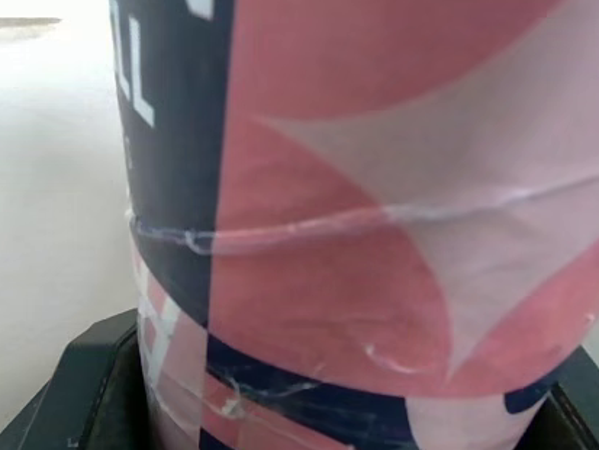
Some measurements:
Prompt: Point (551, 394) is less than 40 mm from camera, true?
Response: no

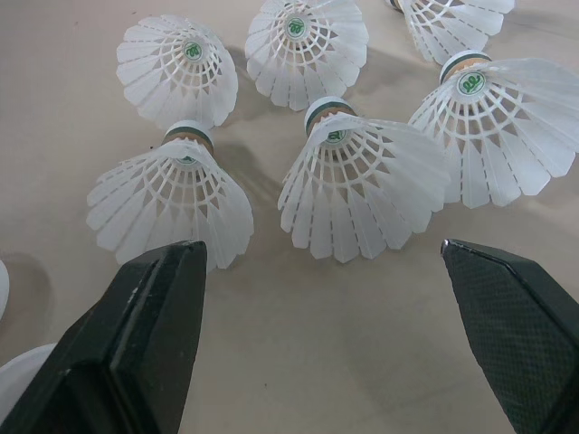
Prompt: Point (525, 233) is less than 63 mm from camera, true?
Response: no

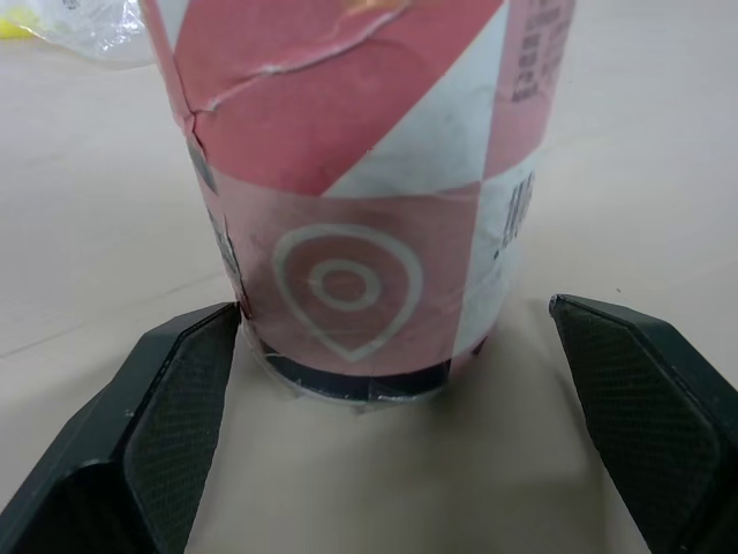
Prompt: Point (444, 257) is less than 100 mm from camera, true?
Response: yes

